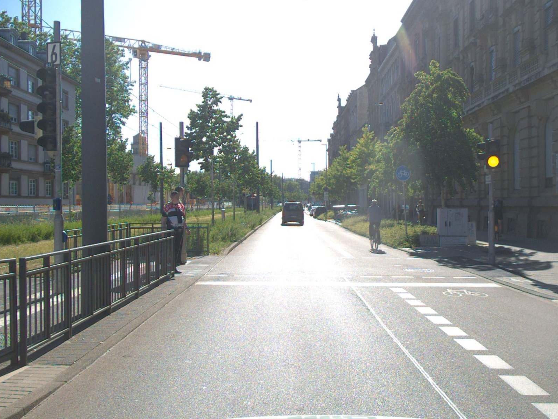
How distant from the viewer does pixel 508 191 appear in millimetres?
27053

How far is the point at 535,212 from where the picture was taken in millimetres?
23907

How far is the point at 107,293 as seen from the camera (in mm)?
7742

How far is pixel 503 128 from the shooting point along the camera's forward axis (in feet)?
89.1

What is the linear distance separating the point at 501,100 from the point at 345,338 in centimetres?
2348

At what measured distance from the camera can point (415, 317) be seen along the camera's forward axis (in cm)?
772

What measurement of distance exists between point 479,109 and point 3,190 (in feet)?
132

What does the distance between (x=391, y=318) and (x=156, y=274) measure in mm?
4723

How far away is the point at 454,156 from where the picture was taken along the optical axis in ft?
72.2

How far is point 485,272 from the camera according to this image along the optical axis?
13.1m

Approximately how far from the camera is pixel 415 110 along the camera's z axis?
23099 mm

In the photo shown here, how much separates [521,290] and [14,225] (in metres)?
20.7

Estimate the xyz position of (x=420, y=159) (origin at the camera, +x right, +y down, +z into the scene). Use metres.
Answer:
(5.81, -1.98, 22.95)

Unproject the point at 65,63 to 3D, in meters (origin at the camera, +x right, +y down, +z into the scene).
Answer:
(-3.71, -2.42, 9.94)

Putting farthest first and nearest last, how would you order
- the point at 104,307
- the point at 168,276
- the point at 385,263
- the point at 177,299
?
the point at 385,263, the point at 168,276, the point at 177,299, the point at 104,307

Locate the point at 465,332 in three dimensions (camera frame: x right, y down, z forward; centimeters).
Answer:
(226, 143, 675)

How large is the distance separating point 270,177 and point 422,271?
6109 cm

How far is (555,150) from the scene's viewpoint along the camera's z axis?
22.0m

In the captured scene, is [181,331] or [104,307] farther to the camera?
[104,307]

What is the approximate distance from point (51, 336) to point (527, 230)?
2258 centimetres

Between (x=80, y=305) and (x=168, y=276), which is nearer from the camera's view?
(x=80, y=305)

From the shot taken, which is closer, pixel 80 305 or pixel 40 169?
pixel 80 305

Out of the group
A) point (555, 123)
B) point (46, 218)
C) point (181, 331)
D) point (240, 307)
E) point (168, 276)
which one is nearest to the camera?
point (181, 331)
